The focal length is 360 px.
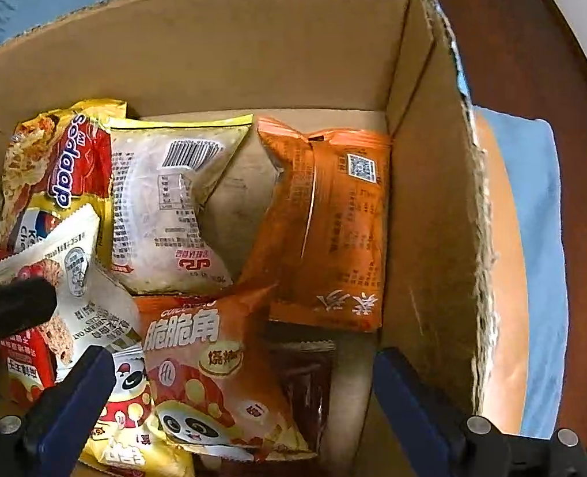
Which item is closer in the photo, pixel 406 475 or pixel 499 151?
pixel 406 475

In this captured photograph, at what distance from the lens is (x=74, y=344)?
0.153 m

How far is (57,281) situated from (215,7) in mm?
153

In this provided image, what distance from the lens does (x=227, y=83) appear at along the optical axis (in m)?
0.188

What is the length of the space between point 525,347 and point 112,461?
25.0 centimetres

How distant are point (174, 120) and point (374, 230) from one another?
0.146 meters

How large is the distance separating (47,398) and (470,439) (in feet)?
0.347

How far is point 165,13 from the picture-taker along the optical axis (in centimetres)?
13.0

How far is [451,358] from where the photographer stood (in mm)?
104

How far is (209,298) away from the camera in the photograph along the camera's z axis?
159 mm

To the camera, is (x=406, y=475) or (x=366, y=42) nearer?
(x=406, y=475)

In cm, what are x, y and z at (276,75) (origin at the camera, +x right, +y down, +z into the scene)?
(-0.7, -8.9, 18.0)

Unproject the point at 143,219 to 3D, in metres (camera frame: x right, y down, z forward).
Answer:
(-0.074, -0.010, 0.165)

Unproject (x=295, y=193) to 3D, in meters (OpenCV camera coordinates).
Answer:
(0.001, -0.022, 0.174)

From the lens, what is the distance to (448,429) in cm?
7.1

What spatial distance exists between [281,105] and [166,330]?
146 millimetres

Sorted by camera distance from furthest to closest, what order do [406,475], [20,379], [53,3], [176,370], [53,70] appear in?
1. [53,3]
2. [20,379]
3. [53,70]
4. [176,370]
5. [406,475]

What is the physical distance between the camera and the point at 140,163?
0.550ft

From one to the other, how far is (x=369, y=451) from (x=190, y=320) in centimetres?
11.9

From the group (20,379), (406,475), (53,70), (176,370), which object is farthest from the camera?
(20,379)

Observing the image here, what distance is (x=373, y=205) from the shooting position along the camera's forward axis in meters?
0.182

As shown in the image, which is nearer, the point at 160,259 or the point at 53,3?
the point at 160,259

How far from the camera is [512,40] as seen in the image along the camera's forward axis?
3.800ft
